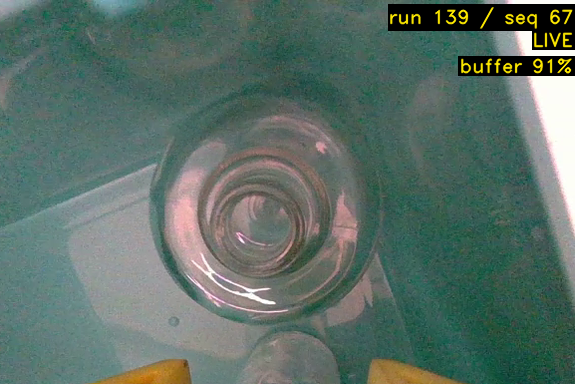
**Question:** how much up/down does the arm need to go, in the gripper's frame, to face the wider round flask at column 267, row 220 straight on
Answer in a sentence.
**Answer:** For the arm to point straight at the wider round flask at column 267, row 220, its up/down shift in the gripper's own frame is 1.0 inches up.

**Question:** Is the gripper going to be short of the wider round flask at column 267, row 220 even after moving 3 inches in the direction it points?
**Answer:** no

